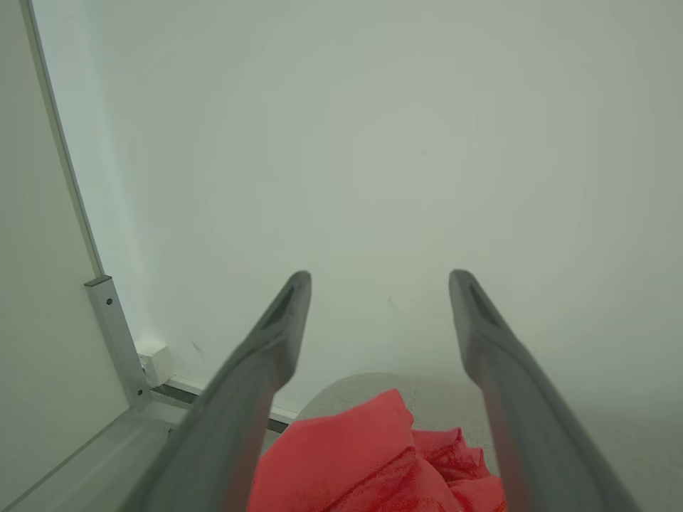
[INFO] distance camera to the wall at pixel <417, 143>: 46.5cm
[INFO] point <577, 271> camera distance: 41.4cm
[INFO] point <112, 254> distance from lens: 71.2cm
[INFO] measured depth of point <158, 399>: 80.4cm
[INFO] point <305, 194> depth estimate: 55.5cm
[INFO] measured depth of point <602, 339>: 41.7cm
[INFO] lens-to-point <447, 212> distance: 47.0cm
